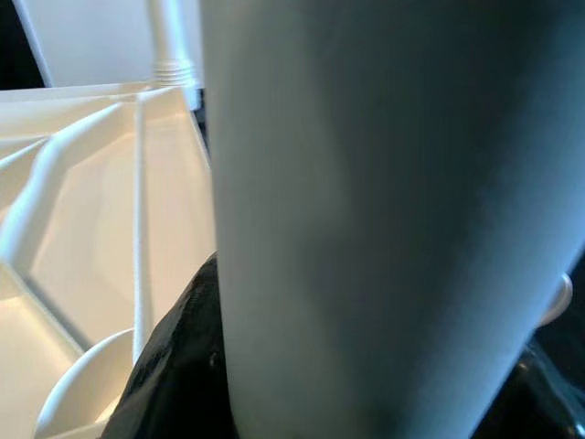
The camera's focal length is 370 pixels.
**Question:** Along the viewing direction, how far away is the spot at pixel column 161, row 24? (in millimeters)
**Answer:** 383 mm.

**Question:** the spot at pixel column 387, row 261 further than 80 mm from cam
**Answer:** No.

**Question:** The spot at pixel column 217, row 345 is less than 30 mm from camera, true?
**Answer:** No.

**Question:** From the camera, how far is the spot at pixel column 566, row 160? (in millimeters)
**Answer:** 40 mm.

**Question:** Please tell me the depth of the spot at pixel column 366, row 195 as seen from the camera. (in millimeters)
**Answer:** 43 mm.

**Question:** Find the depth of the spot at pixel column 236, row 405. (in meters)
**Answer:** 0.060 m.

